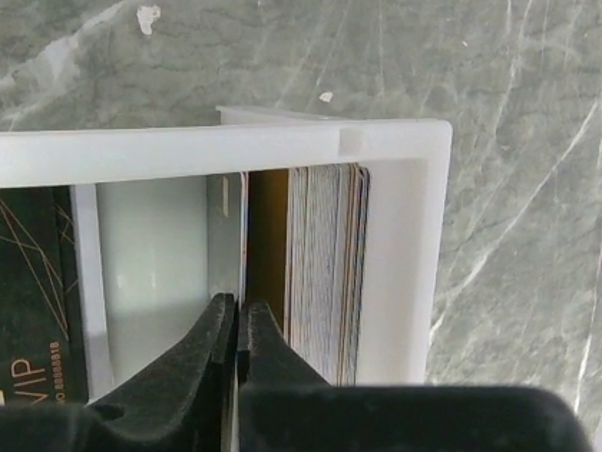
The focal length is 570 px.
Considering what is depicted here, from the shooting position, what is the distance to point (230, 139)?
0.430 ft

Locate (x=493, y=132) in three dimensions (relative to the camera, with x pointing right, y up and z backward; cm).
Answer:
(9.3, 4.5, -28.2)

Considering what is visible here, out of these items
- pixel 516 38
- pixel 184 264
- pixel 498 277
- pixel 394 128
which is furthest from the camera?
pixel 498 277

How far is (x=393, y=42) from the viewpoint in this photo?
0.785 ft

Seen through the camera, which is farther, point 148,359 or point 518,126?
point 518,126

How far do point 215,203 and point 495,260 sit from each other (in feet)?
0.563

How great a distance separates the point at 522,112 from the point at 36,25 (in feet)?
0.739

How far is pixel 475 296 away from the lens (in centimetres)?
30.5

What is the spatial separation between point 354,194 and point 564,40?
0.181 m

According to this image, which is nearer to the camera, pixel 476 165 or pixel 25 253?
pixel 25 253

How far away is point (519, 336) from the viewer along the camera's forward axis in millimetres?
334

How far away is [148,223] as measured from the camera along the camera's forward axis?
20.4 cm

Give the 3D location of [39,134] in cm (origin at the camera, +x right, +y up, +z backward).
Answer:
(-5.2, 1.8, -10.9)

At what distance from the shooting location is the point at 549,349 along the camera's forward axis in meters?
0.352

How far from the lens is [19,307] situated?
0.574 ft

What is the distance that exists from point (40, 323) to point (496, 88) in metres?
0.225

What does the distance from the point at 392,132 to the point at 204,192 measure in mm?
85

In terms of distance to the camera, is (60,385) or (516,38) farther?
(516,38)

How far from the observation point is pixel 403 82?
247mm

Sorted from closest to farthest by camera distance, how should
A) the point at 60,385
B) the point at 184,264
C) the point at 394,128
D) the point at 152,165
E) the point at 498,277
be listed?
the point at 152,165 → the point at 394,128 → the point at 60,385 → the point at 184,264 → the point at 498,277

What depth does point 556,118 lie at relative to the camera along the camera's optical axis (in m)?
0.302

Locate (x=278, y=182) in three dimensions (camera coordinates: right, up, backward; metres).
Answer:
(-0.007, 0.013, -0.177)

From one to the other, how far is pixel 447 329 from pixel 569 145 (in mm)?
119
